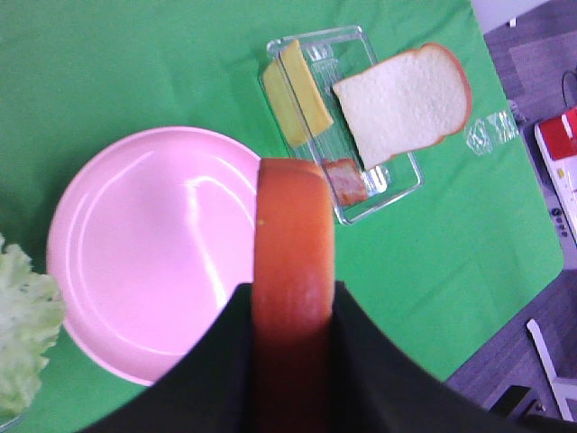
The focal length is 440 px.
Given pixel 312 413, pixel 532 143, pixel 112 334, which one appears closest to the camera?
pixel 312 413

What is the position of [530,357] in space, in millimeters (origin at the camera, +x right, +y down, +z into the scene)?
(1046, 690, 1926)

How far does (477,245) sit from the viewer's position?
2.016 feet

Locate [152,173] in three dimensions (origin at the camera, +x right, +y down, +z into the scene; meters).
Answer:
(-0.113, -0.019, 0.376)

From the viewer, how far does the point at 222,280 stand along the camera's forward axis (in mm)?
389

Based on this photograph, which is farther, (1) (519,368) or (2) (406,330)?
(1) (519,368)

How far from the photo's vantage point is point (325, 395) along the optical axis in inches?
3.65

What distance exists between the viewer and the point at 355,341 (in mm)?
87

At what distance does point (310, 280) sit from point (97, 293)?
28.6cm

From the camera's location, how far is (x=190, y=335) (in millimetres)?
365

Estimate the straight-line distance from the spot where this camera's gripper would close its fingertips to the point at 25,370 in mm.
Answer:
213

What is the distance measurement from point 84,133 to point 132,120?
4.1 cm

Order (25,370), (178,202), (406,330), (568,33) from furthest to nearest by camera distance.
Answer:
(568,33) → (406,330) → (178,202) → (25,370)

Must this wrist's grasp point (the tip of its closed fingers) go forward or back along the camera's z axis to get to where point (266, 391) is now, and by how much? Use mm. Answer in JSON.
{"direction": "back", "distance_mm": 29}

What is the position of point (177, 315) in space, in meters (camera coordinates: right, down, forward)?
(-0.089, 0.096, 0.364)

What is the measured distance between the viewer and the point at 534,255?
68.8 cm

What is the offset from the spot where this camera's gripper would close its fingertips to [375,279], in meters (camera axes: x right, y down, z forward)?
(0.100, 0.061, 0.380)

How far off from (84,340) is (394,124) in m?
0.356

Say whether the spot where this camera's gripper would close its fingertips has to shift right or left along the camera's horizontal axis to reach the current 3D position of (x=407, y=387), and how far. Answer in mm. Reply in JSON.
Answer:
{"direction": "right", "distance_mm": 19}

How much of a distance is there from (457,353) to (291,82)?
38.6 cm

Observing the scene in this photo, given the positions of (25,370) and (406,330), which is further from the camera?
(406,330)

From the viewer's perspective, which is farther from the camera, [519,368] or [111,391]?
[519,368]

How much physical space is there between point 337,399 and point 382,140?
42.7 cm

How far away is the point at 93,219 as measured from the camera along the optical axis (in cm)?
34.3

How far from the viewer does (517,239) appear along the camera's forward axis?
670 millimetres

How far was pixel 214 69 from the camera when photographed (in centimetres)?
44.3

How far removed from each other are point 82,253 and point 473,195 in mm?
514
